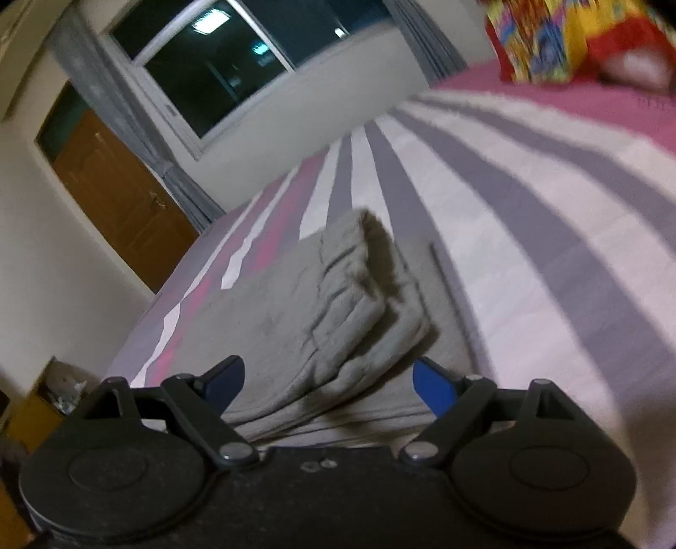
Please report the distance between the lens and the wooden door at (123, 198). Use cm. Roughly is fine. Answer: 199 centimeters
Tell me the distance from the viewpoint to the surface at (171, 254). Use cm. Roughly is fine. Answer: 228 centimeters
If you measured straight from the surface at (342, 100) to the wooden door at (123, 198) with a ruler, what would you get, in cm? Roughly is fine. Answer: 178 centimeters
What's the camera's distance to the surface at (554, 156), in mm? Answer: 255 millimeters
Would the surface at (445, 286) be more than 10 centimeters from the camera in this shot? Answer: Yep
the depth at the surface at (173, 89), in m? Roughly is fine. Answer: 1.66 meters
